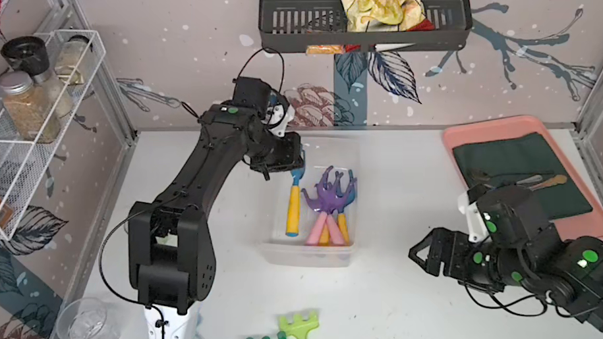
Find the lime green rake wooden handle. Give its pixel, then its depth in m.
(301, 327), 0.903 m
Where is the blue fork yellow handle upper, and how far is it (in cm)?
(344, 202), 104.9 cm
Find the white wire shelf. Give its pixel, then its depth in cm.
(35, 110), 73.5 cm
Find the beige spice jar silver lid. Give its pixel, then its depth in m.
(32, 104), 0.730 m
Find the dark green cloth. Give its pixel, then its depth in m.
(525, 163), 1.151 m
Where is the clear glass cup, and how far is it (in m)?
(89, 324), 0.895 m
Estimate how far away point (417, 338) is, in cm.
88.9
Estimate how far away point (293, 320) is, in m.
0.899
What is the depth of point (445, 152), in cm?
118.4
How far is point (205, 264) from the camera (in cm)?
60.6
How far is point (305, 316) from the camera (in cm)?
90.0
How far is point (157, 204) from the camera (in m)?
0.594
